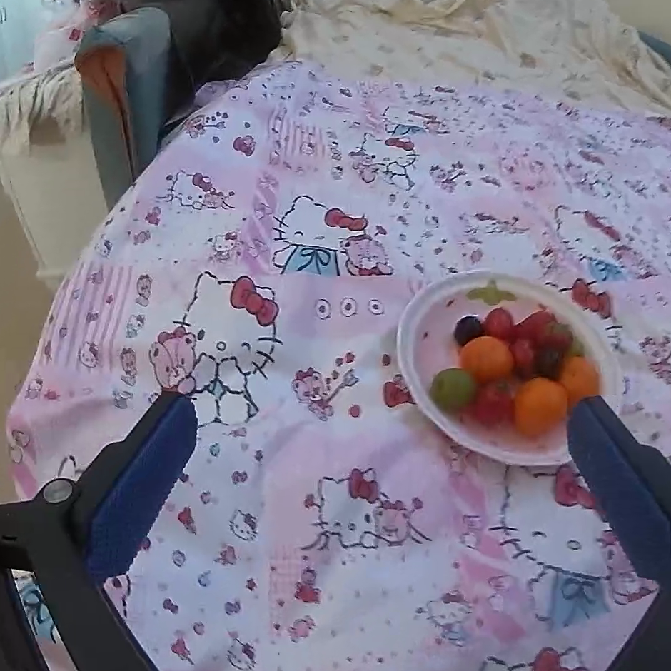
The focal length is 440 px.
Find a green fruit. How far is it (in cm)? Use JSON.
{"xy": [455, 387], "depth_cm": 31.0}
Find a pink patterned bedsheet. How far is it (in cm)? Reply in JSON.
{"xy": [328, 552], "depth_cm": 21.7}
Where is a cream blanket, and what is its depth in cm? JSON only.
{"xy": [526, 36], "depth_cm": 123.8}
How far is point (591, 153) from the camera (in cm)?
67.0
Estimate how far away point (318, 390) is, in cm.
32.0
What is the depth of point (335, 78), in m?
0.83
